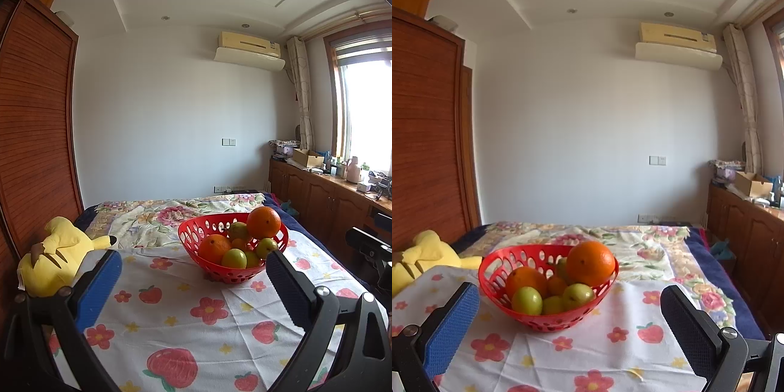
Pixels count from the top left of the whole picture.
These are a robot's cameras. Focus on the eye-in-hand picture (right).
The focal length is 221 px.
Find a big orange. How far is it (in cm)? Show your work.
Pixel: (591, 258)
Edge pixels: (566, 258), (614, 268)
Size in the image = √((614 - 566)² + (268 - 258)²) = 49 px
True size ≈ 8.0 cm
Distance = focal length · true size / size in the image = 221 · 8.0 / 49 = 36.1 cm
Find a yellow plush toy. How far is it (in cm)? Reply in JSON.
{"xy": [419, 261], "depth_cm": 68.7}
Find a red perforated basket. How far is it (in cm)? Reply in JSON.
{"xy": [497, 270], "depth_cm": 41.0}
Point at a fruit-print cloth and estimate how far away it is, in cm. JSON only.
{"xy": [576, 359], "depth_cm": 28.9}
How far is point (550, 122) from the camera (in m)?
2.035
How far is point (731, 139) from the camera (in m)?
1.716
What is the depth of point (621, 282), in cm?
47.8
